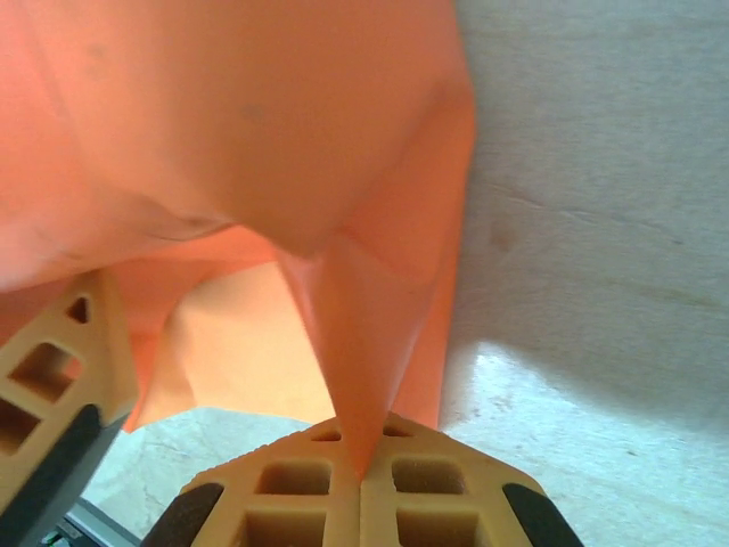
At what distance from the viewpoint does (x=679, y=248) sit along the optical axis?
79 mm

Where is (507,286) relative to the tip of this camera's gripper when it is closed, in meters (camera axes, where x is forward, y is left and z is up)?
(0.006, -0.032, 0.030)

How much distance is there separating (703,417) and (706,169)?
0.047 metres

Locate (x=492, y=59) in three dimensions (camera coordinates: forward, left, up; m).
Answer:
(0.087, -0.026, 0.041)

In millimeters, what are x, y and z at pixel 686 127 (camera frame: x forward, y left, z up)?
(74, -54, 24)

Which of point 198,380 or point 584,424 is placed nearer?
point 584,424

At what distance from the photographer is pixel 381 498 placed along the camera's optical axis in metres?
0.061

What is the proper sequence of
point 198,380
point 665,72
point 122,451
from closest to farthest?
point 665,72 < point 198,380 < point 122,451

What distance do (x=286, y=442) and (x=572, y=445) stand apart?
67 millimetres

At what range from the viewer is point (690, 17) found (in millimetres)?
69

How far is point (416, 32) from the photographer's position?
3.21 inches

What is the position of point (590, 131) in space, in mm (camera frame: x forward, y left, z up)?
(82, -42, 25)

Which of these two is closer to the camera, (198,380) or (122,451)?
(198,380)

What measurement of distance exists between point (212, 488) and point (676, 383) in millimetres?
86

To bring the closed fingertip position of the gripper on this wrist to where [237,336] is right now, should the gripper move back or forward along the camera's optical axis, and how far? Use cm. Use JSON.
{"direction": "forward", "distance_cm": 6.3}

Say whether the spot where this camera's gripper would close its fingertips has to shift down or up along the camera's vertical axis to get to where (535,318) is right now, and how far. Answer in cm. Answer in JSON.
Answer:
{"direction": "up", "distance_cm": 2.3}

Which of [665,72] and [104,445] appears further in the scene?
[104,445]

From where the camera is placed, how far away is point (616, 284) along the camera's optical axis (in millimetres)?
87

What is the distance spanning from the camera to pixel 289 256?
0.235 ft

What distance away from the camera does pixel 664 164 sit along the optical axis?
0.252 feet

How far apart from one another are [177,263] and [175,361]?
0.194 ft

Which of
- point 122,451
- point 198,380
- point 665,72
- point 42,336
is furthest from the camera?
point 122,451

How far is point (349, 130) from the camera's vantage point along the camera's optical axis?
7.7 centimetres

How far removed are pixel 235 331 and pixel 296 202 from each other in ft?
0.311

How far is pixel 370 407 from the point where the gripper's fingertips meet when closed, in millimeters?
18

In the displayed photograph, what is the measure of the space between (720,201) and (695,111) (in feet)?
0.051

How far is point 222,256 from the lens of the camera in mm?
137
